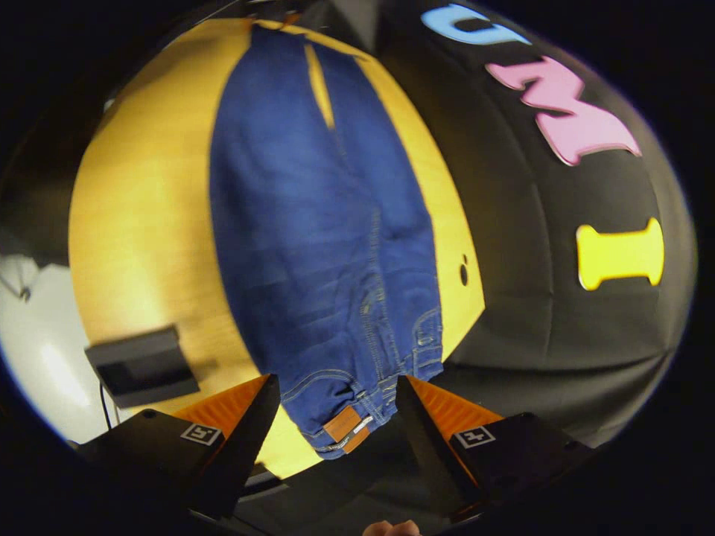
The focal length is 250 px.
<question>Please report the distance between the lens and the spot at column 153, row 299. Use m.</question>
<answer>0.113</answer>
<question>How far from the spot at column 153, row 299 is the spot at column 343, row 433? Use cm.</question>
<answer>20.7</answer>
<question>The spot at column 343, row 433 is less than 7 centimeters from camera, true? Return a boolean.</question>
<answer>False</answer>
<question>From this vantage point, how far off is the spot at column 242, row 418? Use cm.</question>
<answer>7.6</answer>
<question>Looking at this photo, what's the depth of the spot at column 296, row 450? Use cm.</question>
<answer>15.4</answer>
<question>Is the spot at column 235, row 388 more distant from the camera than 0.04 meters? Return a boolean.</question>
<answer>True</answer>
